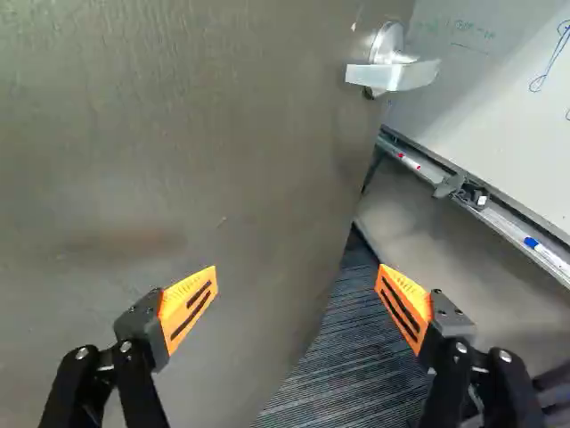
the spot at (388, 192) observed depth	130.3 centimetres
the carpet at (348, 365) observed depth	89.5 centimetres
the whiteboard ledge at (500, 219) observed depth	59.1 centimetres
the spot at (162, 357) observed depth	11.5 centimetres
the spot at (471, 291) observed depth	83.3 centimetres
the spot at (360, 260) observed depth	132.5 centimetres
